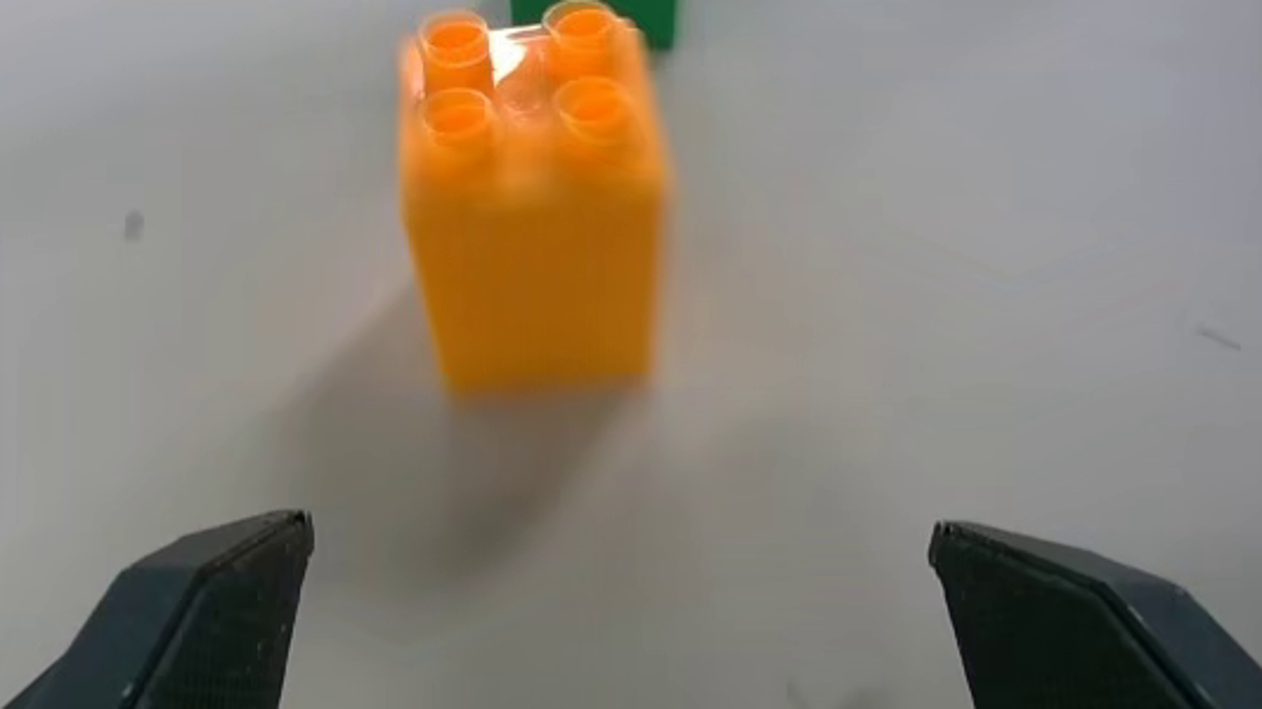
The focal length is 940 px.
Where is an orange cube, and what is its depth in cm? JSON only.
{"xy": [530, 138], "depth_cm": 12.1}
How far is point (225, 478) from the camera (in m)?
0.14
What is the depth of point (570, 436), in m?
0.14
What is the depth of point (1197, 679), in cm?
6.3
